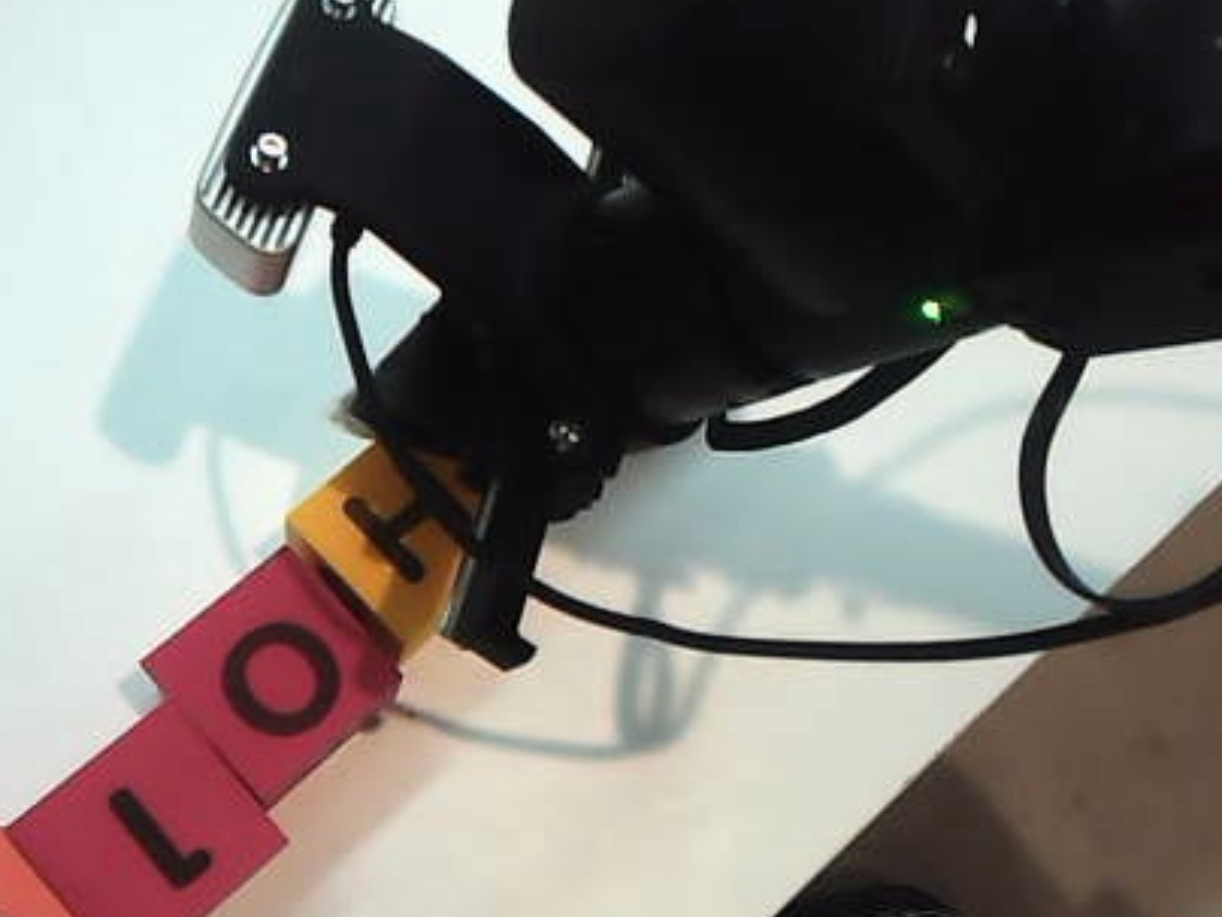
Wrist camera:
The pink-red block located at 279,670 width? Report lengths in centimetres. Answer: Around 5.1cm.
